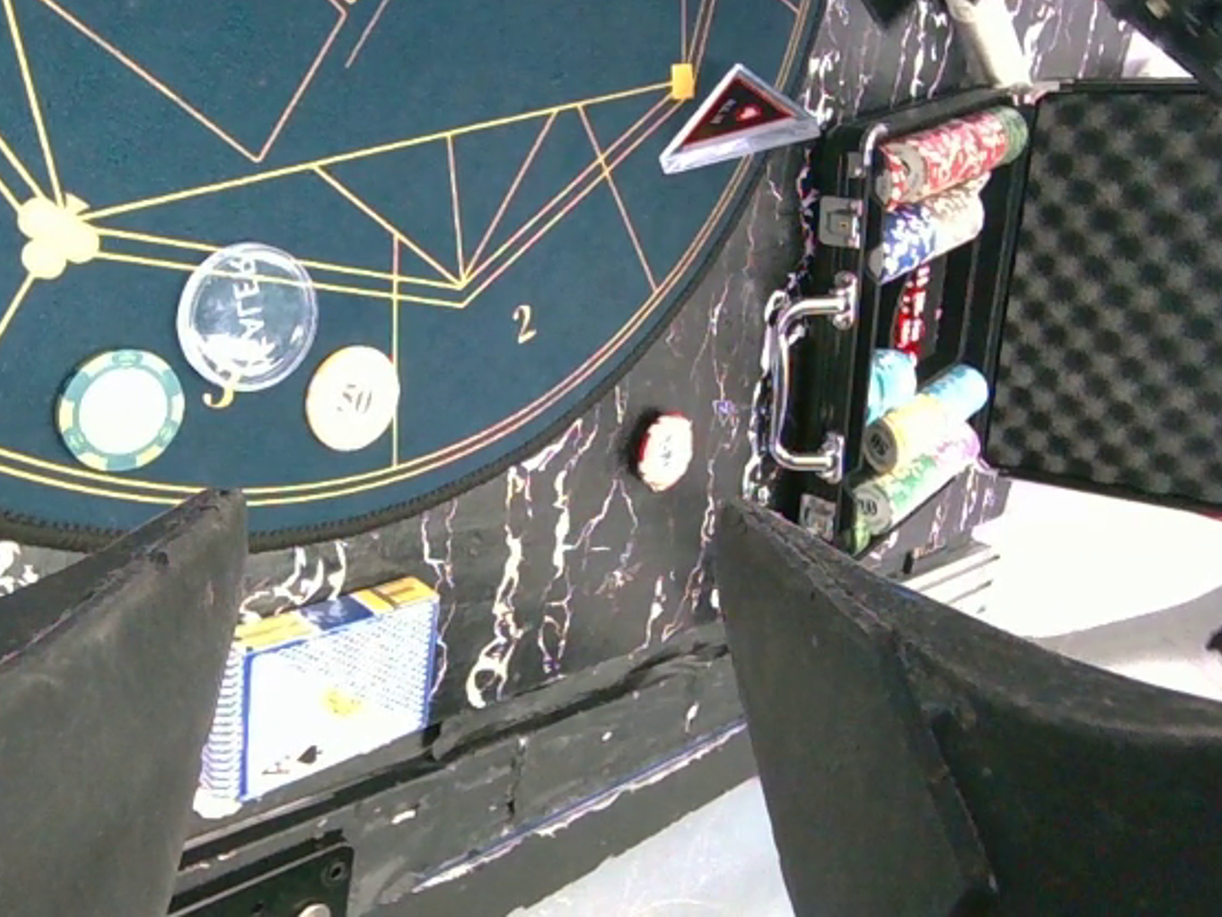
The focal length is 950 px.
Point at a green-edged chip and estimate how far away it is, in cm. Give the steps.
Pixel: (124, 410)
Edges: (56, 410), (185, 410)
Span in the image = 185 − 56 = 129 px
Physical span ≈ 4.0 cm
Distance from the camera = focal length × physical span ÷ span in the image = 950 × 4.0 ÷ 129 = 29.5 cm
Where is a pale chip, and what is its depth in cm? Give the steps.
Pixel: (352, 401)
Edges: (351, 346), (351, 451)
Span in the image = 451 − 346 = 105 px
Physical span ≈ 4.1 cm
Distance from the camera = focal length × physical span ÷ span in the image = 950 × 4.1 ÷ 105 = 37.1 cm
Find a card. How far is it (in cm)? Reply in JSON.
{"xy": [735, 124], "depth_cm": 43.9}
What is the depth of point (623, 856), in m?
0.613
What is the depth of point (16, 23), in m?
0.253
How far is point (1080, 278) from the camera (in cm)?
67.1
